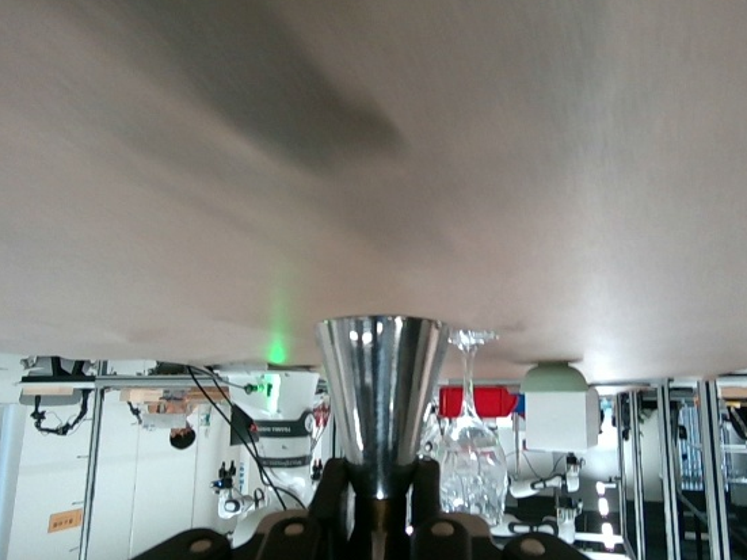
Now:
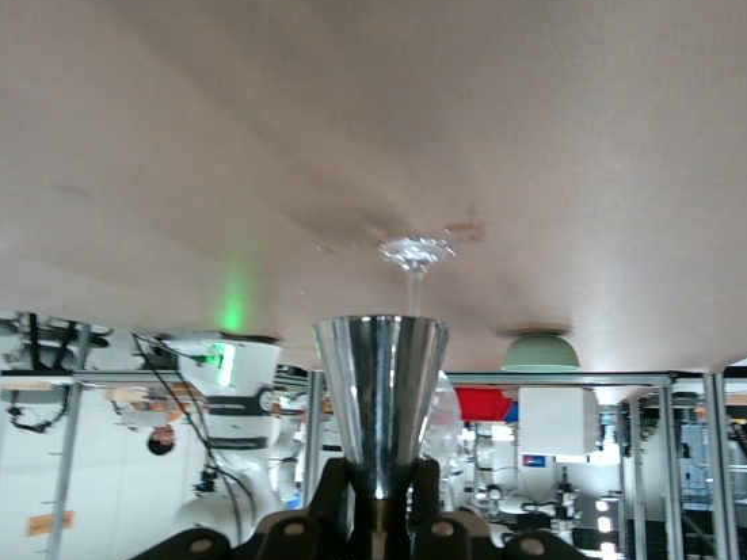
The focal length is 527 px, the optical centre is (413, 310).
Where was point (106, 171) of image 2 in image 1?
[256, 313]
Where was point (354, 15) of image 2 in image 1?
[473, 277]
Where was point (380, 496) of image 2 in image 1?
moved
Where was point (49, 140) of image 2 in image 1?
[229, 305]
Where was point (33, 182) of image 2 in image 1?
[195, 316]
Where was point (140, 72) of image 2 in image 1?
[320, 289]
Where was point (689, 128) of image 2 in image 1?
[679, 299]
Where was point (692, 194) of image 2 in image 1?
[682, 316]
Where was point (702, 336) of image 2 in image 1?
[695, 362]
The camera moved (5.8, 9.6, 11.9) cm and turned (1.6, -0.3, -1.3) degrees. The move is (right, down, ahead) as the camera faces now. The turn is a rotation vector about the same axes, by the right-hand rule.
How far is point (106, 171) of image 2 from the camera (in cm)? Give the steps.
In image 1: (256, 313)
Lens distortion: small
With the camera's turn undone = (256, 313) rotated by (-1.6, 0.3, 1.3) degrees = (259, 324)
Disparity in x = 259 − 106 = 153 px
Pixels from centre = 259 − 413 = -154 px
Depth = (focal length × move right − pixels from centre × move ahead) / disparity = (527 × 5.8 − (-154) × 11.9) / 153 = (3056.6 − (-1832.6)) / 153 = 4889.2 / 153 = 32.0 cm
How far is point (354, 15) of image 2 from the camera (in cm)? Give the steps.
In image 1: (473, 277)
Lens distortion: small
With the camera's turn undone = (473, 277) rotated by (-1.6, 0.3, 1.3) degrees = (476, 293)
Disparity in y = 293 − 15 = 278 px
Pixels from centre = 293 − 310 = -17 px
Depth = (focal length × move down − pixels from centre × move ahead) / disparity = (527 × 9.6 − (-17) × 11.9) / 278 = (5059.2 − (-202.3)) / 278 = 5261.5 / 278 = 18.9 cm
